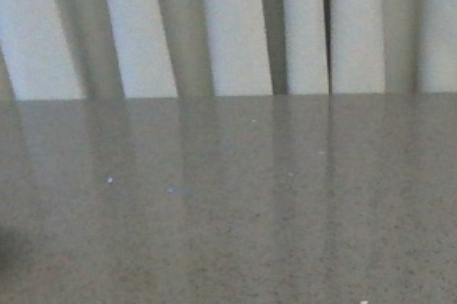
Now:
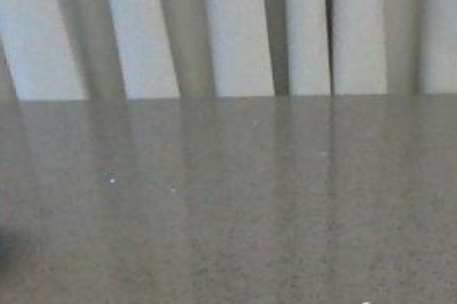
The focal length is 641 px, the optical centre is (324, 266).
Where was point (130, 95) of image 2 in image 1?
[128, 94]
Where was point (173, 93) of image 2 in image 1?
[171, 93]
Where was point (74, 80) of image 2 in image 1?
[71, 80]
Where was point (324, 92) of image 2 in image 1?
[322, 91]
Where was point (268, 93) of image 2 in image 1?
[267, 92]
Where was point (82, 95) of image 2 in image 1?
[80, 94]
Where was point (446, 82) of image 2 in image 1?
[445, 81]
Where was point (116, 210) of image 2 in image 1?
[113, 210]
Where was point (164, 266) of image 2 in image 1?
[161, 266]
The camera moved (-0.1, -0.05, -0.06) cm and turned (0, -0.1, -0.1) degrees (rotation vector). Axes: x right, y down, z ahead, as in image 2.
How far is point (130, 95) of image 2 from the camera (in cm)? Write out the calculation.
Match in image 1: (128, 94)
Lens distortion: small
Without the rotation = (128, 94) rotated by (0, 0.1, 0.1) degrees = (130, 94)
Shift in y = 94 - 95 = -1 px, too small to triangulate
Depth: about 72.7 cm
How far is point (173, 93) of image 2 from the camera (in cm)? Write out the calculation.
Match in image 1: (171, 93)
Lens distortion: small
Without the rotation = (171, 93) rotated by (0, 0.1, 0.1) degrees = (172, 93)
Shift in x = 172 - 173 = -1 px, too small to triangulate
Depth: about 72.7 cm
